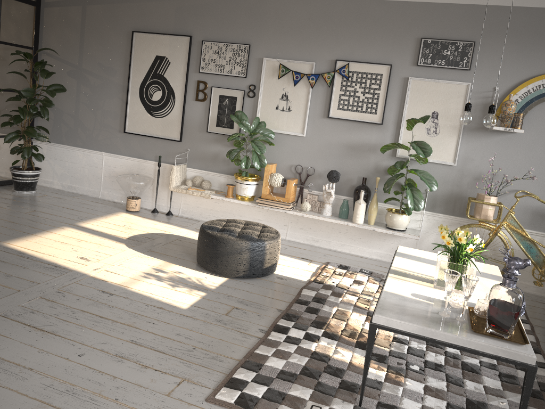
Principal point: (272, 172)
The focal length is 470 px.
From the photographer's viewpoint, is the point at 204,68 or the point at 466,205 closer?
the point at 466,205

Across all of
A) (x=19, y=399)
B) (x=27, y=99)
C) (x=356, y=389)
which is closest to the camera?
(x=19, y=399)

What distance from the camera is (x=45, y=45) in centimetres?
618

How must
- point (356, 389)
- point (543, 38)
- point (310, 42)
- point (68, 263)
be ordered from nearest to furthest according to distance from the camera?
point (356, 389) < point (68, 263) < point (543, 38) < point (310, 42)

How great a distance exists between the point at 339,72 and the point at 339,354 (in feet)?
9.77

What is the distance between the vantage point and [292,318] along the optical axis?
323cm

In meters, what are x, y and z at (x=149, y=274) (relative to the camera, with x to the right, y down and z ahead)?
(-0.98, 0.81, 3.74)

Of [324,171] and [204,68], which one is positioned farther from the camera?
[204,68]

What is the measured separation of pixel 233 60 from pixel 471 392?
156 inches

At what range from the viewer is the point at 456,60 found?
452 cm

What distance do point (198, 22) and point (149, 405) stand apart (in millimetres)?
4291

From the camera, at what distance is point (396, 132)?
15.7ft

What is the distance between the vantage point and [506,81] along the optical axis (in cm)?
441

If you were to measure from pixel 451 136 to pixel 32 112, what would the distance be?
470cm

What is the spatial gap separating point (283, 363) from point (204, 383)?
47 centimetres

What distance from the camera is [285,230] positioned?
5.28m

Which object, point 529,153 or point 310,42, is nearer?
point 529,153

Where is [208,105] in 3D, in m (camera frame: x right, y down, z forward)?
(-0.74, -0.77, 5.46)

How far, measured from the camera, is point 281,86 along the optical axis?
512 centimetres

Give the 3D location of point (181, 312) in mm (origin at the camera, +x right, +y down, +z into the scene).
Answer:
(-609, 940, 3162)

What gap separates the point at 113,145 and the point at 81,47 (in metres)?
1.32

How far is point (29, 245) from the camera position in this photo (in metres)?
4.05

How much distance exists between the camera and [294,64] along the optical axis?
5055mm
